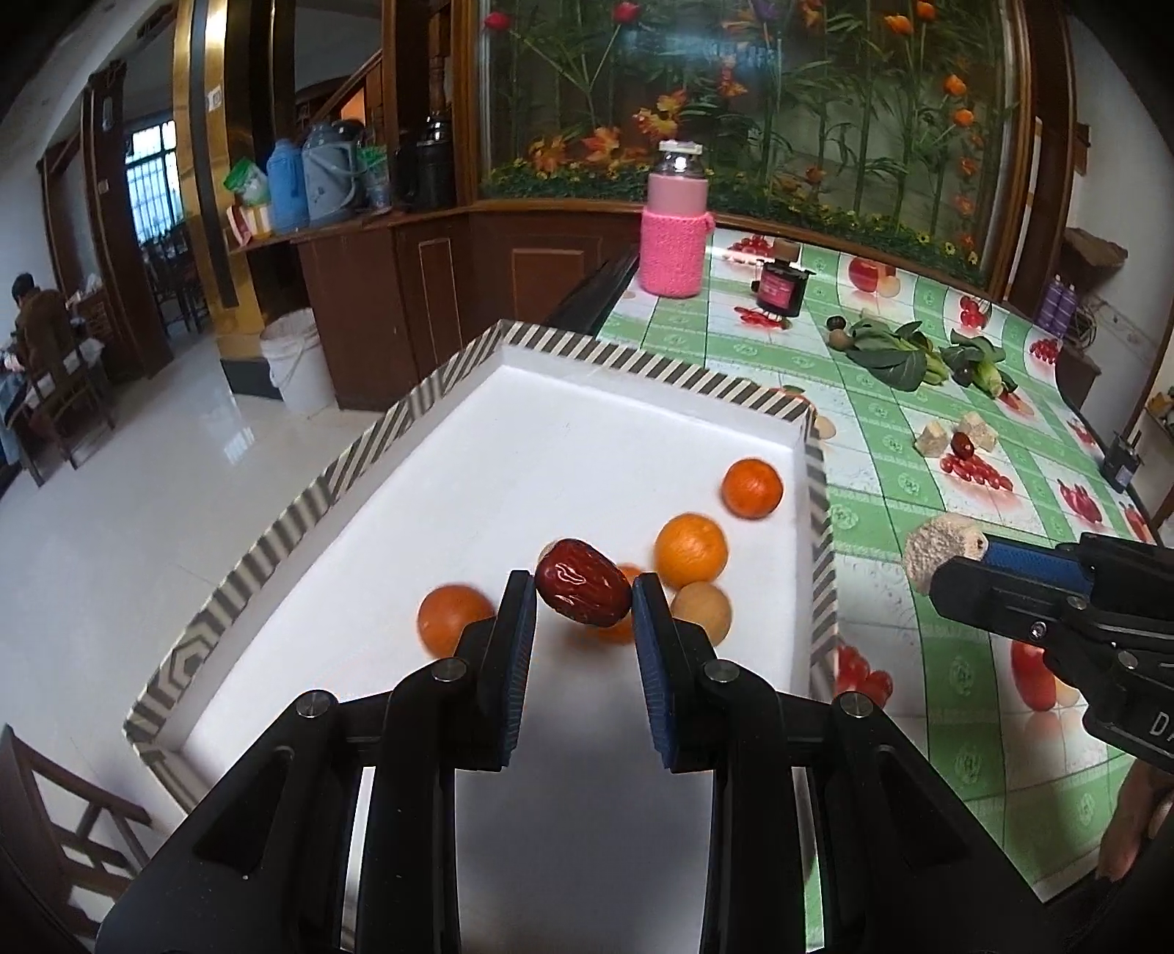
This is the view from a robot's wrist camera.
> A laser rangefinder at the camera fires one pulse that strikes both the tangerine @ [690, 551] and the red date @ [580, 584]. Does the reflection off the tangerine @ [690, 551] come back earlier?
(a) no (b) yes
a
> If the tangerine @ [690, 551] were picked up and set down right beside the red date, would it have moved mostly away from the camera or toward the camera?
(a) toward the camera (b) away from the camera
a
